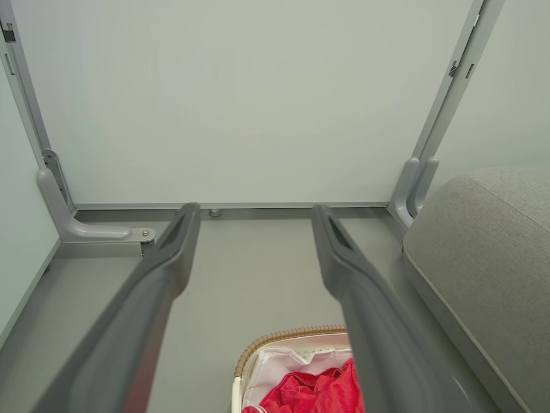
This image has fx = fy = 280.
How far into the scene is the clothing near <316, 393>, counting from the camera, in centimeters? 41.0
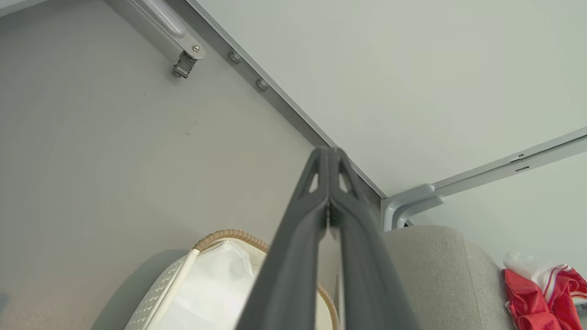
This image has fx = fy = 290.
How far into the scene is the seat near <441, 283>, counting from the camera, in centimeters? 54.3
